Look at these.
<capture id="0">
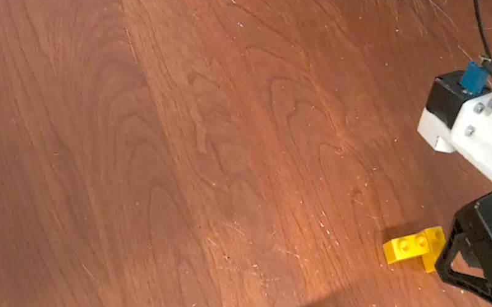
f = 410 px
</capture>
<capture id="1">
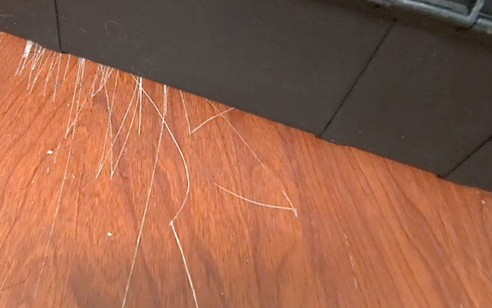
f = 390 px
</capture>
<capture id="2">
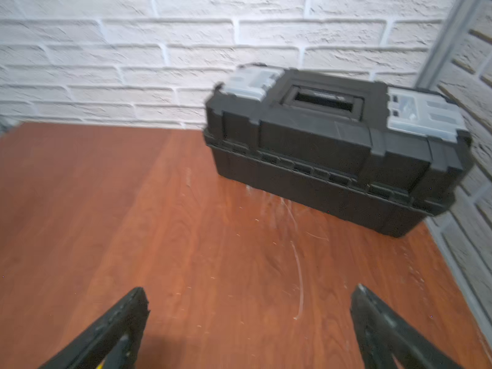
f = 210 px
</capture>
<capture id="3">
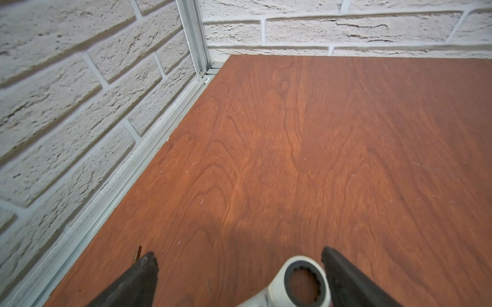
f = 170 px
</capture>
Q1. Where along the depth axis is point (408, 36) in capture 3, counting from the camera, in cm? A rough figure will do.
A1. 32 cm

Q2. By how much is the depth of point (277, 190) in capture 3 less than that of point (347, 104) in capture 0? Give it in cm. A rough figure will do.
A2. 21 cm

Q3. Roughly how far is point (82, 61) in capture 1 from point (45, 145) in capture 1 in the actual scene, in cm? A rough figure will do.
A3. 6 cm

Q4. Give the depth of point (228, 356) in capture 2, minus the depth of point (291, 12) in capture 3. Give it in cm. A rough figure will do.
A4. -7 cm

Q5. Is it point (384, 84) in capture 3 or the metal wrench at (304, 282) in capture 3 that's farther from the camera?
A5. point (384, 84) in capture 3

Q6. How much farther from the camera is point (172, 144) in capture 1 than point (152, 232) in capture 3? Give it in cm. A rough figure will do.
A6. 3 cm

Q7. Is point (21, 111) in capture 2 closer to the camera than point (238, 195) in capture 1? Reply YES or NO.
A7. NO

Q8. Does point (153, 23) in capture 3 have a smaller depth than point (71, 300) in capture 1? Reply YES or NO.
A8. NO

